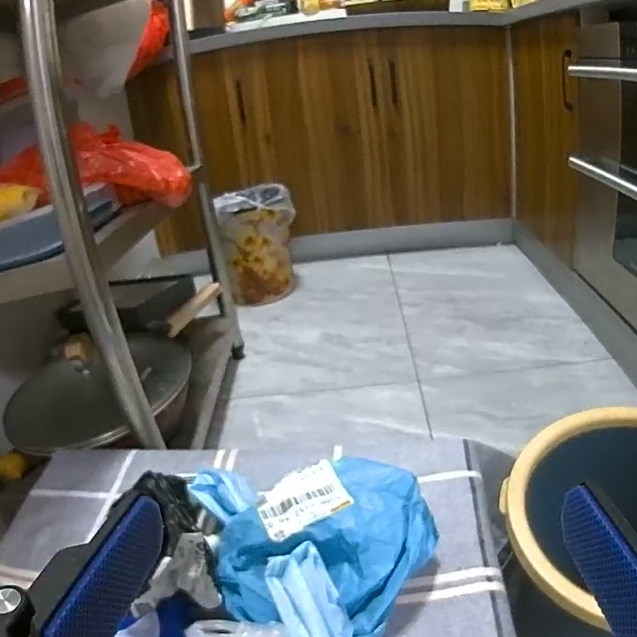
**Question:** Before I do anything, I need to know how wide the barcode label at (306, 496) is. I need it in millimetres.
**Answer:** 75

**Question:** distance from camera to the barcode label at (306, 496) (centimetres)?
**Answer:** 40.4

